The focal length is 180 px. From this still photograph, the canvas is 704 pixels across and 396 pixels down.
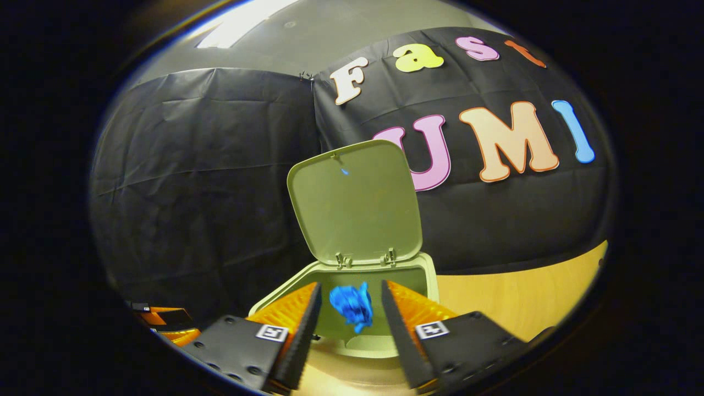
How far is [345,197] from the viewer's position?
25.3 cm

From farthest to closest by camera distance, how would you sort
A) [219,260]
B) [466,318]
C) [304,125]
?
[304,125]
[219,260]
[466,318]

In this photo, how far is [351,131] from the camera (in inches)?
36.11

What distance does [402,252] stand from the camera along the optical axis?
24.9cm

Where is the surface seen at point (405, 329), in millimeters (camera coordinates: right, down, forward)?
(31, 70, 76)

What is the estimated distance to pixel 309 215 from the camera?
0.926 ft

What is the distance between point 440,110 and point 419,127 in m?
0.140

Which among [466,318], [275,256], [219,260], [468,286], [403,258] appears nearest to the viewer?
[466,318]

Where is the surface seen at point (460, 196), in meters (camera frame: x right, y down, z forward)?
(0.449, -0.084, 0.620)

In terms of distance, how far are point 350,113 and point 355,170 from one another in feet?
2.914

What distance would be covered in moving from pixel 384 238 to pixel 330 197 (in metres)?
0.102

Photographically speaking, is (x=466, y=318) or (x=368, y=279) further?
(x=368, y=279)

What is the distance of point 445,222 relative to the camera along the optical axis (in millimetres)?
686

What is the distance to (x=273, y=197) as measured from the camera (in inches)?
35.20

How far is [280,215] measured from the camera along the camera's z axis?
36.03 inches

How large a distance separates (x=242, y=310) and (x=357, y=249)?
0.925m

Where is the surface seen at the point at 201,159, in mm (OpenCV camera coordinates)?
(-733, -314, 643)

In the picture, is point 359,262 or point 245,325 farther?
point 359,262

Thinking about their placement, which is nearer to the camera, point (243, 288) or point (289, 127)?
point (243, 288)

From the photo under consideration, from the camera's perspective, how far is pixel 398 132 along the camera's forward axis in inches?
29.08

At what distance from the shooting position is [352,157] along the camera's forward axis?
0.232 m

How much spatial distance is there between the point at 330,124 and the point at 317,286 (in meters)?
1.133

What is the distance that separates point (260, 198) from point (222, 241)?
31.7cm
